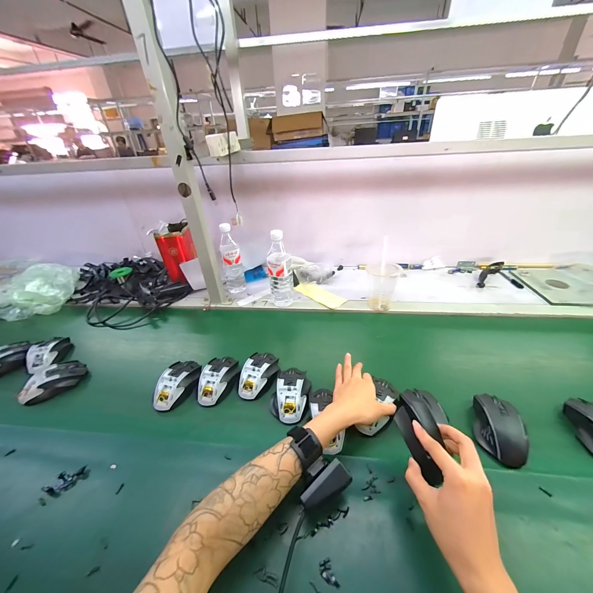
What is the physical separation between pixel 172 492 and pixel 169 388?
0.179m

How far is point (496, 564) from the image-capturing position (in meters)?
0.246

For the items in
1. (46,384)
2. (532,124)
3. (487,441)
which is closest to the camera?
(487,441)

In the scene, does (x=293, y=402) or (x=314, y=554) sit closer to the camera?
(x=314, y=554)

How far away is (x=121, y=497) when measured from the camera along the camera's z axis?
14.99 inches

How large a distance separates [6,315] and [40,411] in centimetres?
47.6

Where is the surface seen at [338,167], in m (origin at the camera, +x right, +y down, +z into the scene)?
(0.146, -0.447, 0.878)

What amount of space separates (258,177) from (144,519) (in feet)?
2.914

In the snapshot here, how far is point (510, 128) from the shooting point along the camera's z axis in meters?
0.855

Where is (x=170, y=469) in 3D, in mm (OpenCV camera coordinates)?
(-208, 286, 420)

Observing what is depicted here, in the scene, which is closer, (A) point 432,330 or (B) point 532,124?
(A) point 432,330

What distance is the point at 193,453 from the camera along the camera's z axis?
447mm

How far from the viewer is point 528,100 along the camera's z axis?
2.873 ft

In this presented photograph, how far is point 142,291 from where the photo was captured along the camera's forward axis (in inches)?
32.02

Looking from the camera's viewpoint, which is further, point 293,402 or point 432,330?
point 432,330

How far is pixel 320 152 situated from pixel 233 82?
43.5 centimetres

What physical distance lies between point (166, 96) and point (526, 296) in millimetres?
1070

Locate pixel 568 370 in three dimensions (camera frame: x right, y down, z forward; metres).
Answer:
(0.572, 0.155, 0.533)

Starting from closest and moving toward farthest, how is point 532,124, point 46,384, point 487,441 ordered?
point 487,441 → point 46,384 → point 532,124

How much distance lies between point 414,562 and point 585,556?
20.6cm

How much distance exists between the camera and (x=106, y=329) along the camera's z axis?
29.36 inches

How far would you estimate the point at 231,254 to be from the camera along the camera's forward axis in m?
0.787

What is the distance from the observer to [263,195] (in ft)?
2.963
